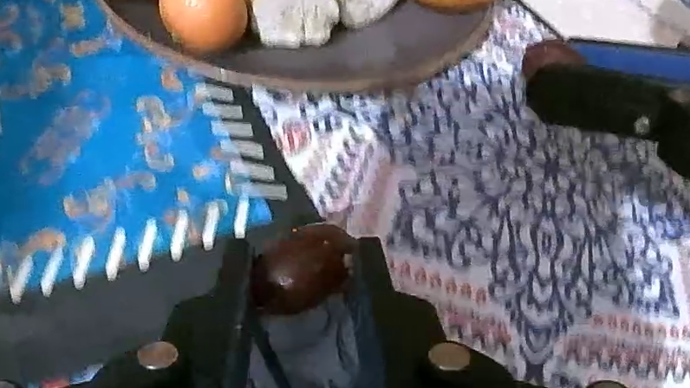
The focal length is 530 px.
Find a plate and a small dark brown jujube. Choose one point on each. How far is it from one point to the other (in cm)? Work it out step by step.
Plate: pixel (332, 68), depth: about 20.2 cm
Small dark brown jujube: pixel (302, 274), depth: about 11.7 cm
Offset in the image plane: about 5.5 cm
Depth offset = 20.2 - 11.7 = 8.5 cm
Total distance = sqrt(offset in the image plane^2 + depth offset^2) = sqrt(5.5^2 + 8.5^2) = 10.1 cm
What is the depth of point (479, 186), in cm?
18.0
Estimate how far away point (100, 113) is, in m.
0.19
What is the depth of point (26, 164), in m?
0.17
